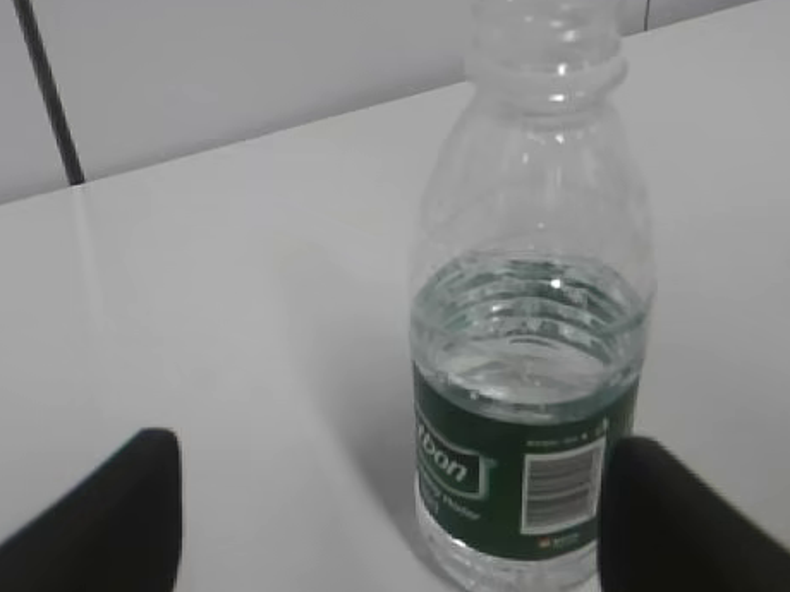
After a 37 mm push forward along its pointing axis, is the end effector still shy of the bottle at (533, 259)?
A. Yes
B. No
A.

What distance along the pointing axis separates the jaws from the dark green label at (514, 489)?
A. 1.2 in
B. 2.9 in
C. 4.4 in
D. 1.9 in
B.

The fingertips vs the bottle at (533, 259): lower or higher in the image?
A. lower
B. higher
A.

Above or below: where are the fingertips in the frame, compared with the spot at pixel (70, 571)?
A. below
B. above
B.

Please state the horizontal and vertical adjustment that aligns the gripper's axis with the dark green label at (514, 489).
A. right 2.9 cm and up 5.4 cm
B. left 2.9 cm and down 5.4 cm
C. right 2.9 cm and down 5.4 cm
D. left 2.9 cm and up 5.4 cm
C.

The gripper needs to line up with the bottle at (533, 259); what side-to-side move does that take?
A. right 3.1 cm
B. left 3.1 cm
A.

